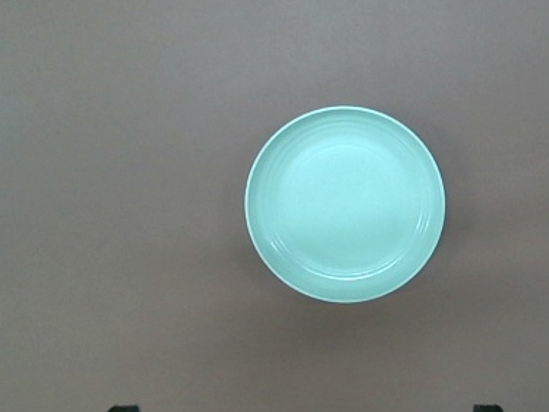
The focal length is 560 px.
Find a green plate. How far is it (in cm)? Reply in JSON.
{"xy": [344, 185], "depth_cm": 56.8}
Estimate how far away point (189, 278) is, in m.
0.593
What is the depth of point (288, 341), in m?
0.603
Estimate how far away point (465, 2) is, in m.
0.540
